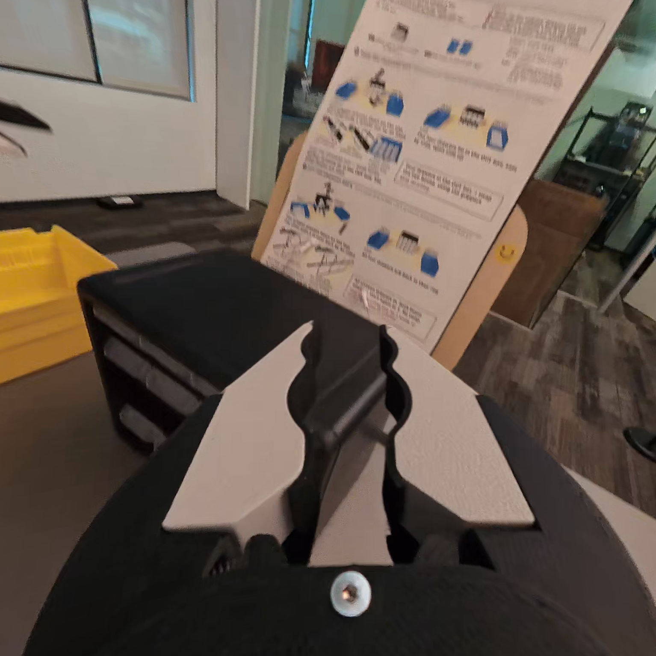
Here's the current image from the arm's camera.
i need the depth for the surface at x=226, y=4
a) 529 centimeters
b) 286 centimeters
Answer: b) 286 centimeters
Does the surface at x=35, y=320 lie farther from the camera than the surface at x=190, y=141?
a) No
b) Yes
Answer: a) No
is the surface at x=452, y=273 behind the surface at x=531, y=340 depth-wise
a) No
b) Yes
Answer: a) No
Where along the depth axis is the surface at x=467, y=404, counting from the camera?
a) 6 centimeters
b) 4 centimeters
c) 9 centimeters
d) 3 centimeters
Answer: c) 9 centimeters
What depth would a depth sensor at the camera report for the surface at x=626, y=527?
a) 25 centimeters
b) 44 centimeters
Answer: b) 44 centimeters
